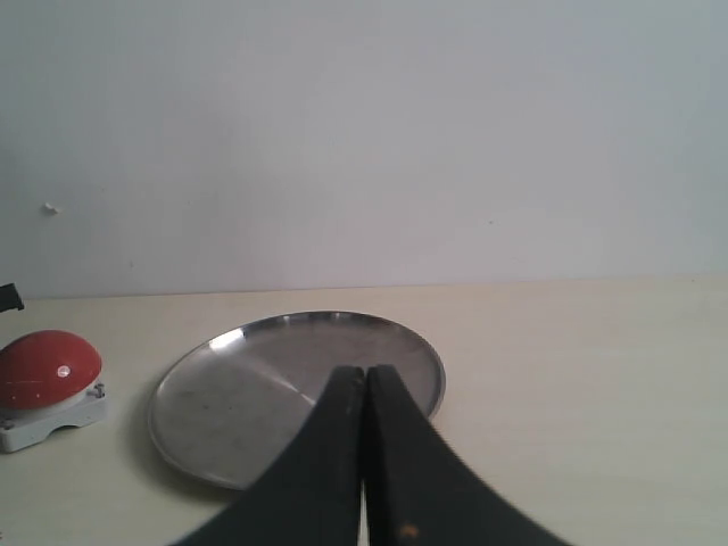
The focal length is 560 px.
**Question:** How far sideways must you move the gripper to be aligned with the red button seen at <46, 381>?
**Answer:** left: 24.7 centimeters

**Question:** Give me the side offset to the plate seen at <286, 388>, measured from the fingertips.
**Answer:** left: 6.4 centimeters

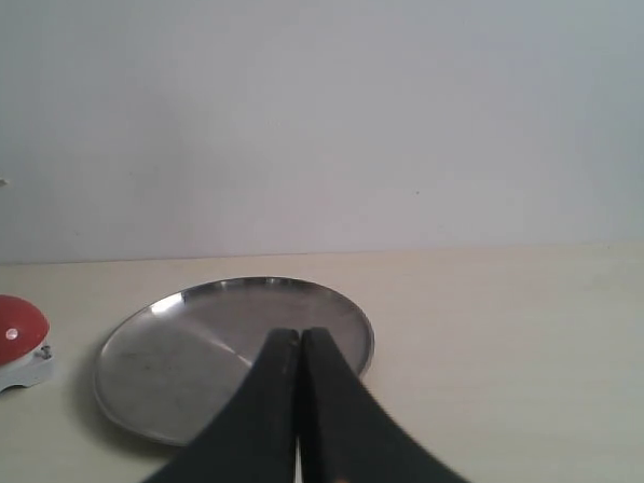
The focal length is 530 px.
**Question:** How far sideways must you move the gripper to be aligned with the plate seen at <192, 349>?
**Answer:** left: 9.5 centimeters

